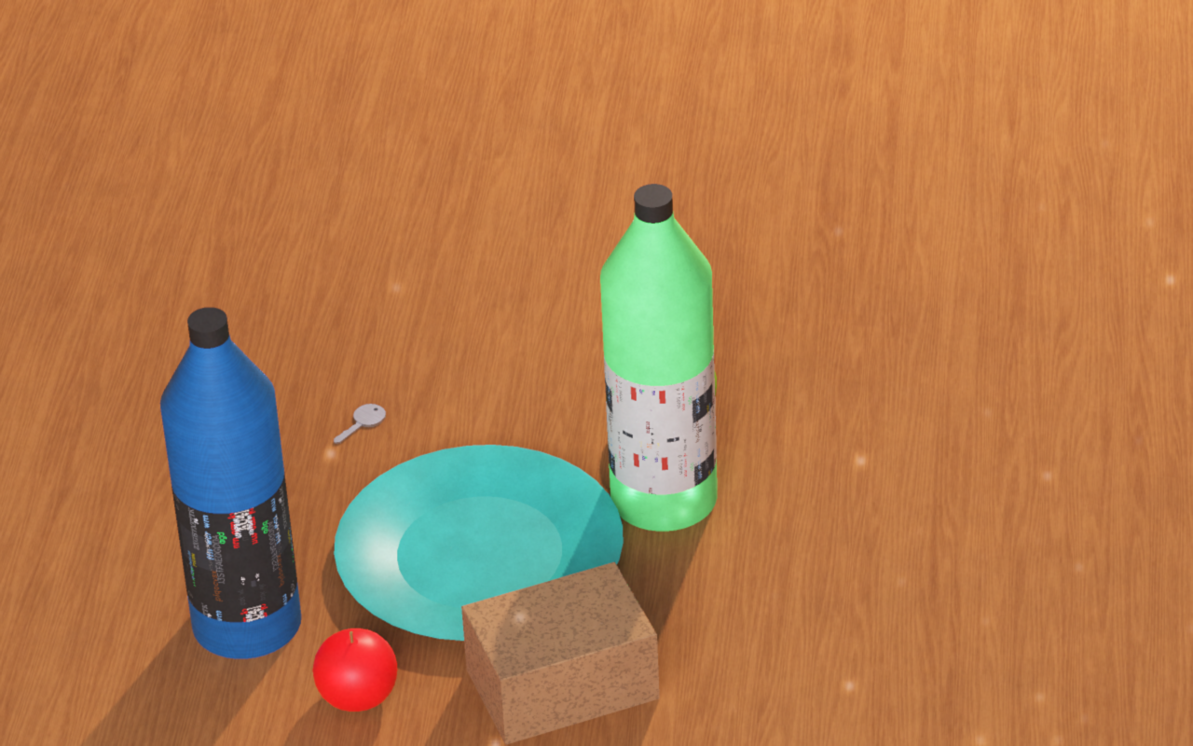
The photo places the bottle at (230, 495) at a depth of 3.01 metres.
The distance between the camera and the key at (363, 420) comes out to 3.33 metres.
Measured point to point, the key at (363, 420) and the spot at (550, 650) are 0.40 metres apart.
The straight-line distance between the bottle at (230, 495) and the plate at (470, 532) is 0.28 metres.
The depth of the spot at (626, 655) is 3.02 metres.
